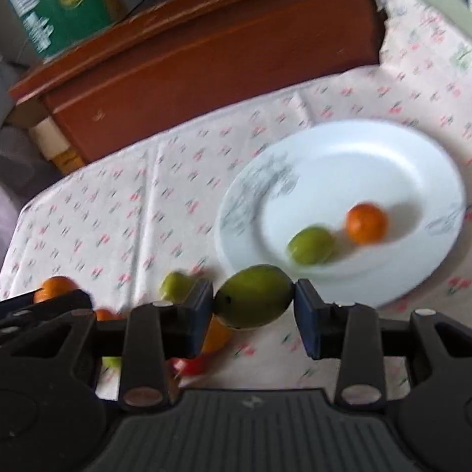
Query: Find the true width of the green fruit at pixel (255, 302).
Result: approximately 3.2 cm
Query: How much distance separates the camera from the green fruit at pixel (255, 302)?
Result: approximately 13.6 cm
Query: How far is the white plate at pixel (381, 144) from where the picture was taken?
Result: approximately 32.3 cm
